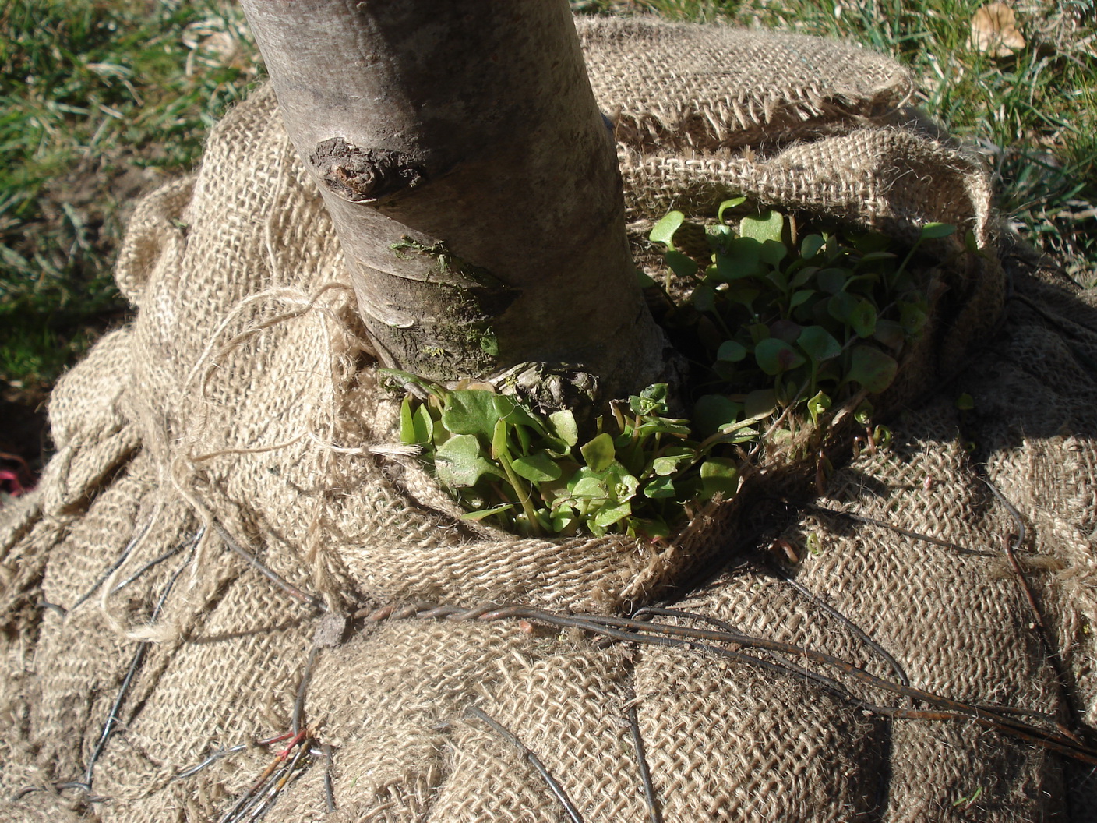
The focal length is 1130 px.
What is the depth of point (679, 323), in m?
0.41
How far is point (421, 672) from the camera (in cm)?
34.5
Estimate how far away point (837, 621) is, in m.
0.35
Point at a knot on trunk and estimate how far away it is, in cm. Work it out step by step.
Location: (363, 170)
Endpoints: (308, 161), (424, 179)
Size in the image = √((424 - 308)² + (179 - 161)²) = 117 px
Actual size ≈ 2.9 cm
Distance = focal length · actual size / size in the image = 1130 · 2.9 / 117 = 28.0 cm
